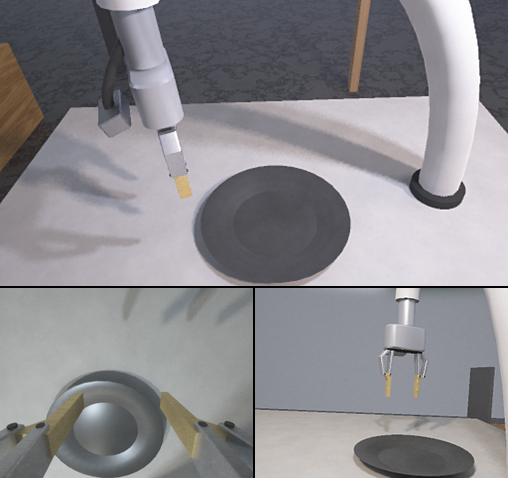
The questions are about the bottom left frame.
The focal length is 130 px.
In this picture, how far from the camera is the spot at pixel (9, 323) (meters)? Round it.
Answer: 0.21m
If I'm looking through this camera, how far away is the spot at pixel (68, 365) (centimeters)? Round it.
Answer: 24cm
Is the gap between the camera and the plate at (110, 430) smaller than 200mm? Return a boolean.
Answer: false
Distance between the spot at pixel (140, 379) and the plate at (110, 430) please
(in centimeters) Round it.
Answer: 13cm
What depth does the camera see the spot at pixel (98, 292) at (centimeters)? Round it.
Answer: 20cm
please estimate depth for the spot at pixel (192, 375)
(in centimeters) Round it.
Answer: 25cm
